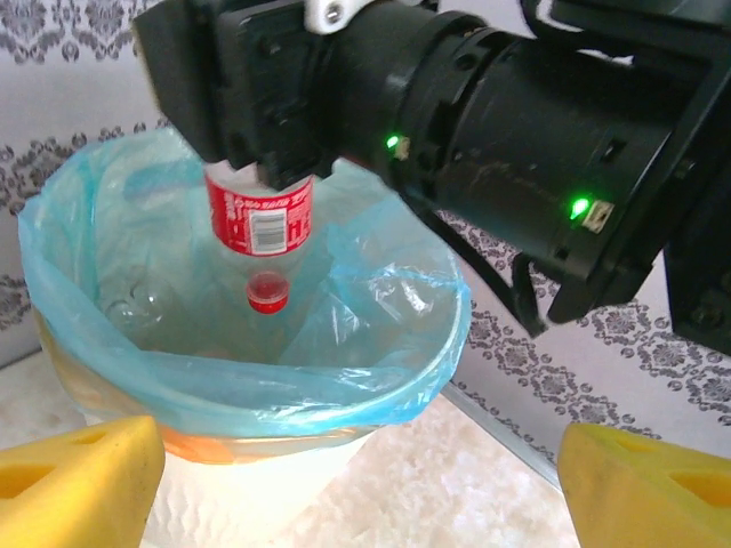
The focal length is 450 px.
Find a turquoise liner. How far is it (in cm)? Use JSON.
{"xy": [377, 377], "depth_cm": 23.3}
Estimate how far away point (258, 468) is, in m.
0.230
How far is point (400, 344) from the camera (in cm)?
27.7
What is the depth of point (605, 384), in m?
0.556
